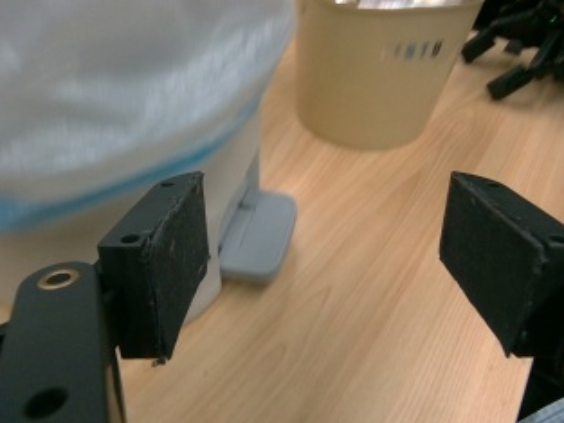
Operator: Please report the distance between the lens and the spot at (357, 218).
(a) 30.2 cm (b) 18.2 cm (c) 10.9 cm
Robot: (a) 30.2 cm
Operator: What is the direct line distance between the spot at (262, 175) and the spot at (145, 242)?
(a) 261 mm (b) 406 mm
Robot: (a) 261 mm
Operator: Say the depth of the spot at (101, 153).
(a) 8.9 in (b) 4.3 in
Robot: (b) 4.3 in
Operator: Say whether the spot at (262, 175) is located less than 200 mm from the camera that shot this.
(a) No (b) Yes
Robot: (a) No
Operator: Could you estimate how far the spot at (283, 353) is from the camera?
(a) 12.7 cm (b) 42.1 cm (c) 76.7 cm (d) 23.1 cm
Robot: (d) 23.1 cm
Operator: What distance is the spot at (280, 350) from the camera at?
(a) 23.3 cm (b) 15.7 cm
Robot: (a) 23.3 cm
